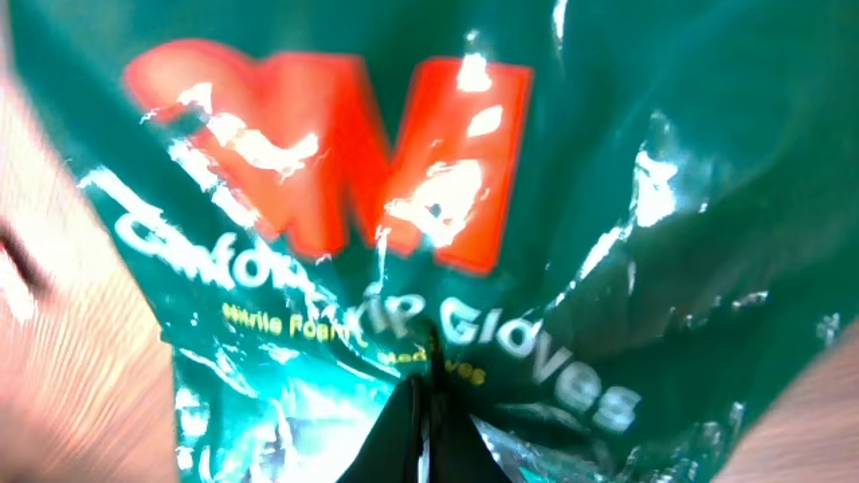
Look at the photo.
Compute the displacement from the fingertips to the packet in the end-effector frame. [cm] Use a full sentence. Reaching the packet means the fingers travel 2.3 cm right, 5.4 cm up and 1.1 cm forward.
